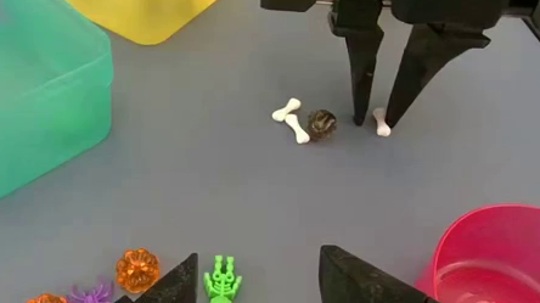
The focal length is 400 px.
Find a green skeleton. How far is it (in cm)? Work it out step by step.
Position in the image: (219, 287)
Edge pixels: (204, 290), (237, 290)
Span in pixels = 237 − 204 = 33 px
Real span ≈ 1.7 cm
Depth = focal length × real span / span in pixels = 400 × 1.7 / 33 = 20.6 cm
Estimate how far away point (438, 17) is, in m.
0.178
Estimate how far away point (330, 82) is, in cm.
31.1
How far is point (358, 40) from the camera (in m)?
0.241
